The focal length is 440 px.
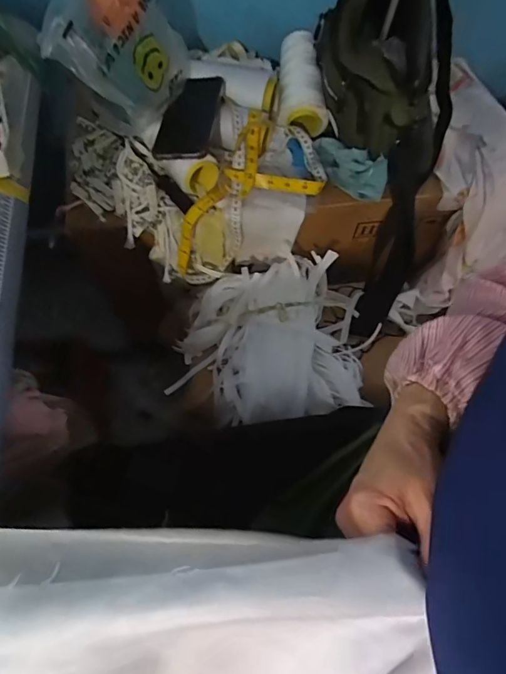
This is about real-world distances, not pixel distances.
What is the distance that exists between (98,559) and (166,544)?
0.139ft

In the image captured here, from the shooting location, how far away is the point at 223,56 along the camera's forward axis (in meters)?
0.751

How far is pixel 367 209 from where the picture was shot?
2.203 feet

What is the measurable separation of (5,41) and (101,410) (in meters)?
0.752

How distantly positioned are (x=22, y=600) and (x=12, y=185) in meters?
0.370

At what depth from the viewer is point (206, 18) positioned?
0.809 metres

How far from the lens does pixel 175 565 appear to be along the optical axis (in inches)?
10.19

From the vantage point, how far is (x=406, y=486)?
0.275 m

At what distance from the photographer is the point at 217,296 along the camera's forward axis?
0.666m

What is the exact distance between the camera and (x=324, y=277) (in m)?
0.696

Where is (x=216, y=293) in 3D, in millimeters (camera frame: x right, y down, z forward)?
(-55, -66, 667)

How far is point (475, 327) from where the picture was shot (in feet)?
1.135

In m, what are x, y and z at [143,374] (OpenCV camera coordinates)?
(-0.264, 0.090, 1.066)

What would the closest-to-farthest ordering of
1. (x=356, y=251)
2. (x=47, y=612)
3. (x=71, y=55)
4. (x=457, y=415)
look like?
(x=47, y=612)
(x=457, y=415)
(x=71, y=55)
(x=356, y=251)

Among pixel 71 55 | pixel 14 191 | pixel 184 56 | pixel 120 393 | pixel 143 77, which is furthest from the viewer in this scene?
pixel 120 393

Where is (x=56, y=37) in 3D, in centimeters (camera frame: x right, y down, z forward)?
(-22.8, -34.7, 51.1)

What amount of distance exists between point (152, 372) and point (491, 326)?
2.782 feet

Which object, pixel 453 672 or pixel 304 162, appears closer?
pixel 453 672

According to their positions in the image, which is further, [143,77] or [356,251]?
[356,251]

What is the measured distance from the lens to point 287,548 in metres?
0.256

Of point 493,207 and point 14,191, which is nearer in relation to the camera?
point 14,191

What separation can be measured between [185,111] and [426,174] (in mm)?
386
